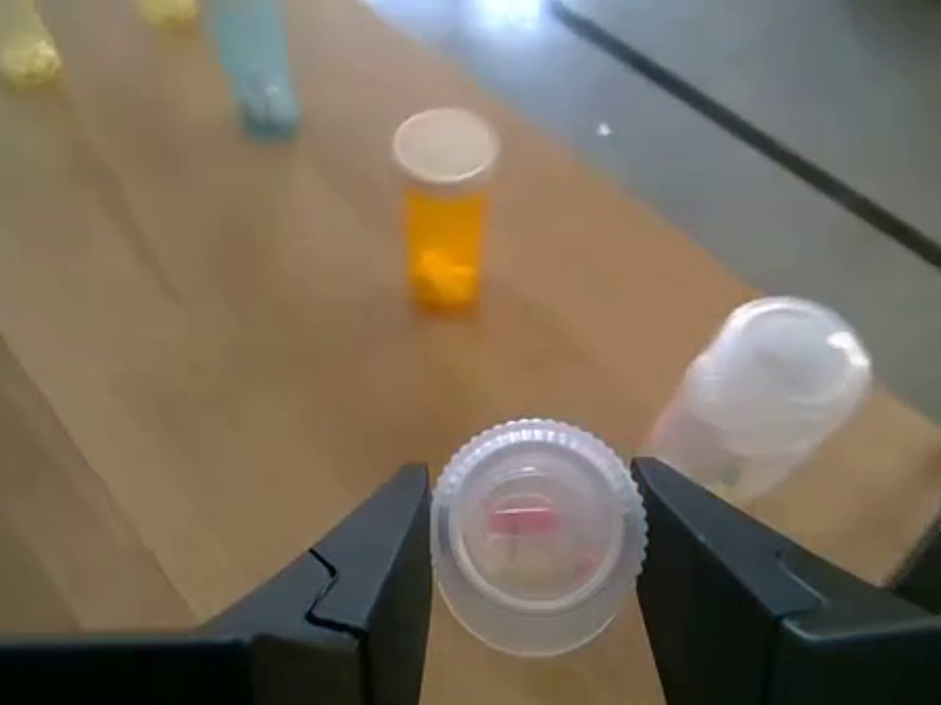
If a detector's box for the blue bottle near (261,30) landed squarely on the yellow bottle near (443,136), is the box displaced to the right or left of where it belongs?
right

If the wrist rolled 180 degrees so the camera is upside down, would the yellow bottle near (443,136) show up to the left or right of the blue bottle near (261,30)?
left

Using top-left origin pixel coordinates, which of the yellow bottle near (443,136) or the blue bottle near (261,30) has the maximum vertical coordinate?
the yellow bottle

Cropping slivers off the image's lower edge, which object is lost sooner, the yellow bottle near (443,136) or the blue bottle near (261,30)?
the yellow bottle

